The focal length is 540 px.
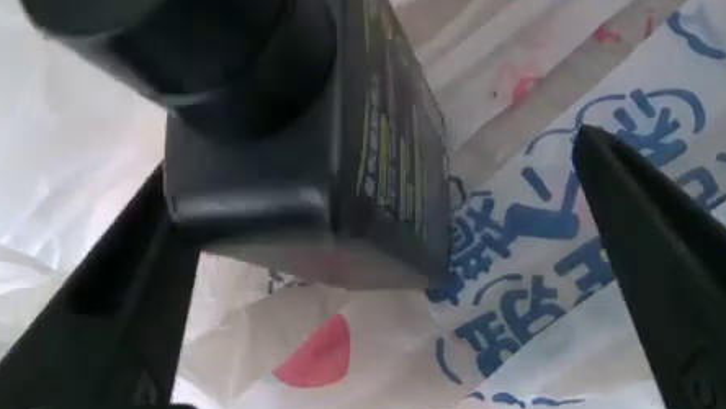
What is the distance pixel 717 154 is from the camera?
0.536 feet

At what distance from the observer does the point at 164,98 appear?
0.226 ft

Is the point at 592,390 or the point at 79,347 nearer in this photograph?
the point at 79,347

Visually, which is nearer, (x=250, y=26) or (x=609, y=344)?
(x=250, y=26)

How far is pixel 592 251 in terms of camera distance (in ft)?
0.555

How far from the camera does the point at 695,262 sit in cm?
8.6

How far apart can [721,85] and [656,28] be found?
27 mm

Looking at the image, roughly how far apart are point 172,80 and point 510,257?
0.444 feet

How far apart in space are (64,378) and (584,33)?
0.174 meters

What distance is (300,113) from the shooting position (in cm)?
8.0

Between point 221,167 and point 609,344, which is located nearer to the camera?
point 221,167

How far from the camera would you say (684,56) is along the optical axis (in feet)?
0.553

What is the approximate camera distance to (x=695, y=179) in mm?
164

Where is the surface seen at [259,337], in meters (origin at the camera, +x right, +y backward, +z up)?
(-0.034, -0.177, -0.043)

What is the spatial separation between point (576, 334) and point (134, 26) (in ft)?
0.508

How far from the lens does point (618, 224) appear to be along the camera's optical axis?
0.109 m

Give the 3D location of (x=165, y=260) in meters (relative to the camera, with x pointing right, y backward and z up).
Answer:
(-0.034, -0.093, -0.010)
